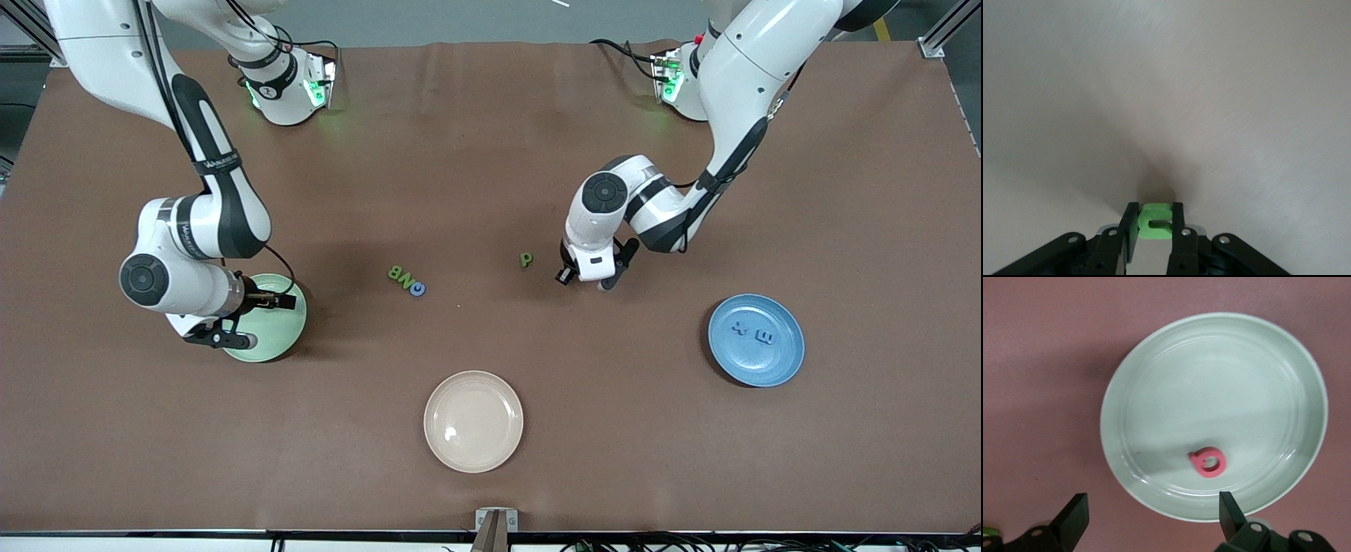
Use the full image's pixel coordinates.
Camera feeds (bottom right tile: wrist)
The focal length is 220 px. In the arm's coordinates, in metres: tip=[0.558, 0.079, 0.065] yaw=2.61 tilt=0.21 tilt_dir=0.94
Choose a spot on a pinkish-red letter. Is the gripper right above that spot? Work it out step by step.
Pinkish-red letter: at (1209, 461)
Spot straight below the gripper: (1158, 454)
Error right in the image ≈ 0.052 m
Error up in the image ≈ -0.009 m
Image right, in the arm's axes = (cos(yaw), sin(yaw)) = (cos(2.61), sin(2.61)) = (-0.862, 0.507)
Image up, in the arm's axes = (-sin(yaw), cos(yaw)) = (-0.507, -0.862)
Move = error right * image right + error up * image up = 0.052 * (-0.862, 0.507) + (-0.009) * (-0.507, -0.862) = (-0.040, 0.034) m
New position = tip + move = (0.558, 0.079) + (-0.040, 0.034) = (0.518, 0.113) m
Length of the move = sqrt((-0.040)^2 + 0.034^2) = 0.052 m
Lined up (within 0.02 m)? 0.052 >= 0.02, so no
